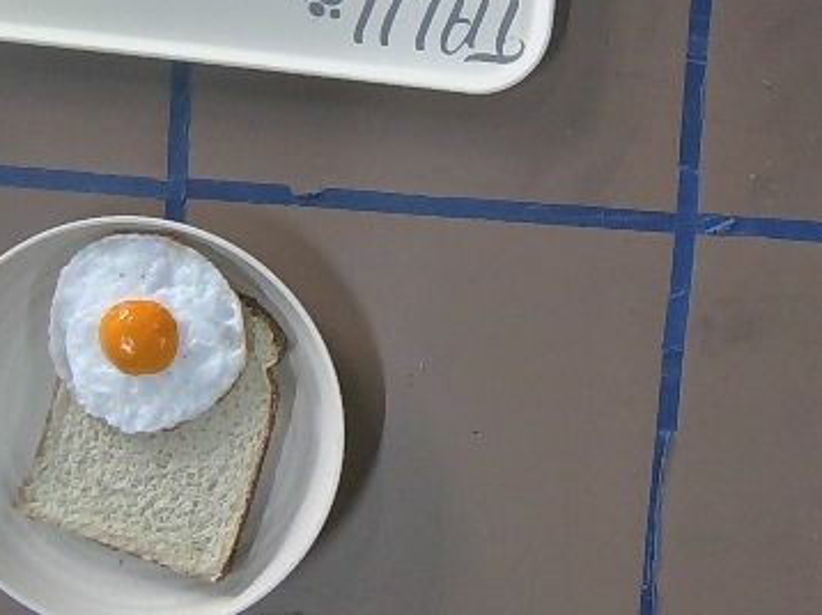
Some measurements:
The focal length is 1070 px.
The real width of the fried egg at pixel <145, 333> is roughly 9.1 centimeters.
